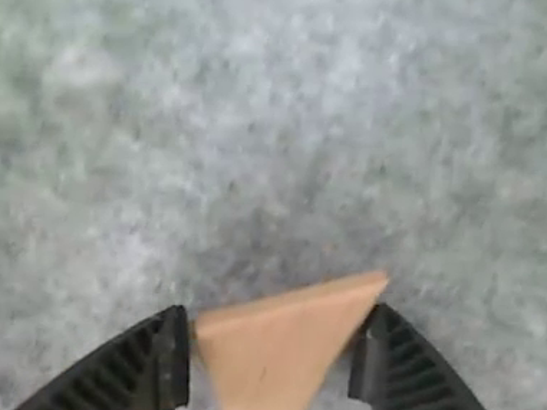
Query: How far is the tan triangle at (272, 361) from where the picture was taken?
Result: Roughly 11.6cm.
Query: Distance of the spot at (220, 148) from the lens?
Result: Roughly 11.8cm.
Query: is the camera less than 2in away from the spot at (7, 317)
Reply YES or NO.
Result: NO.
